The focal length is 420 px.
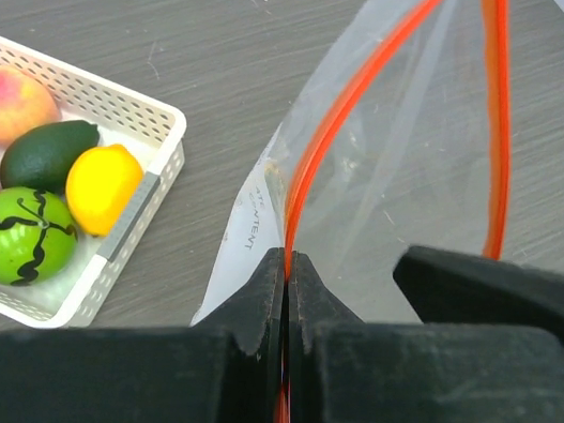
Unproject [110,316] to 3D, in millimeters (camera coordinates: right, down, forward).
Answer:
(-157, 96, 386)

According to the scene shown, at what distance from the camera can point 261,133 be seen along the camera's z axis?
469 millimetres

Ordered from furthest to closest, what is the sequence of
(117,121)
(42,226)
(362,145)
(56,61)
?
(362,145), (117,121), (56,61), (42,226)

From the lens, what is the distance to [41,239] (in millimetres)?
331

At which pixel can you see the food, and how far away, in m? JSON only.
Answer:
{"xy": [97, 184], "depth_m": 0.367}

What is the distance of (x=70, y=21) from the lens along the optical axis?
50.7cm

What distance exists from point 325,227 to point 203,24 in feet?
0.992

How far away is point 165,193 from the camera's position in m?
0.419

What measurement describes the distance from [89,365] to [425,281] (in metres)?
0.089

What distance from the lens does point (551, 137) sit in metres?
0.497

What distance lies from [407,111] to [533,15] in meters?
0.268

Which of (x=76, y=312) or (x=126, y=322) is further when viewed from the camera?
(x=126, y=322)

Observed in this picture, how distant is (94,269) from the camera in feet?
1.042

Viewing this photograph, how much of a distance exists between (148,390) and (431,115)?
51.8 cm

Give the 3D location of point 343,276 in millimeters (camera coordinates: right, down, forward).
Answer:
(60, 64, 413)

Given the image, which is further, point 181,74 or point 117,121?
point 181,74

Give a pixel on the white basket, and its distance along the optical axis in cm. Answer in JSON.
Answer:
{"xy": [124, 99], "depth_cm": 38.1}

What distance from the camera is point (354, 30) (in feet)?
1.757

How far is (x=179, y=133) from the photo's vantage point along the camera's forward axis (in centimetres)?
36.6
